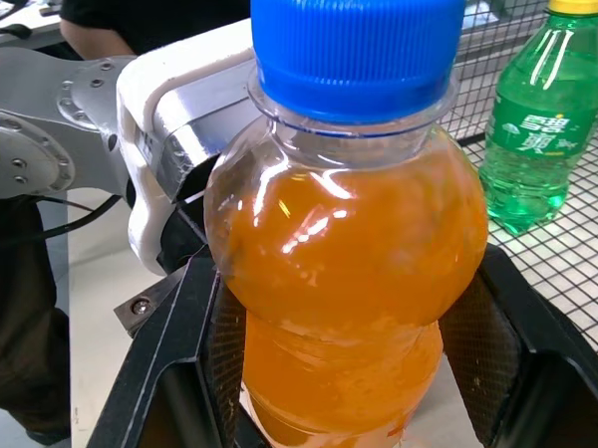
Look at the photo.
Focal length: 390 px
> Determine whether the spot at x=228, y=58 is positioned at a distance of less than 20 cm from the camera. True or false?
true
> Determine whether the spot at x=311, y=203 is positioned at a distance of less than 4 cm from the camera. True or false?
false
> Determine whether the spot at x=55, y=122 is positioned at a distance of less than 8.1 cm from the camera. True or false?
false
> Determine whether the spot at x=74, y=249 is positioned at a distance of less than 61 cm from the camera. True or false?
true
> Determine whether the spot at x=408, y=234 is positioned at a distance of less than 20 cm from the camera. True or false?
true
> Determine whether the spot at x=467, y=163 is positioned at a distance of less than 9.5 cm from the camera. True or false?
true
